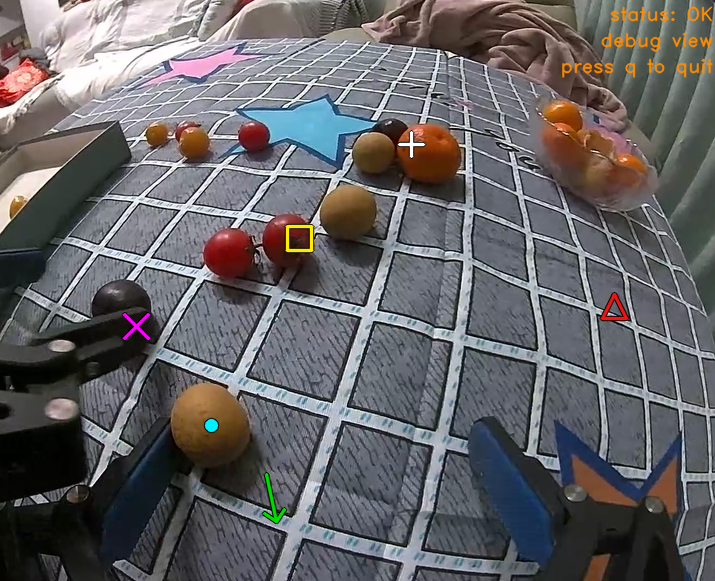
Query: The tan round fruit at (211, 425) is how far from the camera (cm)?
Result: 8.6 cm
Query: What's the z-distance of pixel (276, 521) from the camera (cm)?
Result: 8.6 cm
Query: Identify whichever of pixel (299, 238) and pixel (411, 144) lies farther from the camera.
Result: pixel (411, 144)
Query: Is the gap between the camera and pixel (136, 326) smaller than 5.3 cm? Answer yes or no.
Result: no
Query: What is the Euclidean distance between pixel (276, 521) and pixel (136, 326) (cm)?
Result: 8.3 cm
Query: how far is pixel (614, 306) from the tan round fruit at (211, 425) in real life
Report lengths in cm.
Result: 20.9 cm
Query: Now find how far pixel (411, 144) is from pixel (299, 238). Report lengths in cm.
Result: 9.5 cm
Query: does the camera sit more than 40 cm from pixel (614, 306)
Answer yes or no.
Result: no
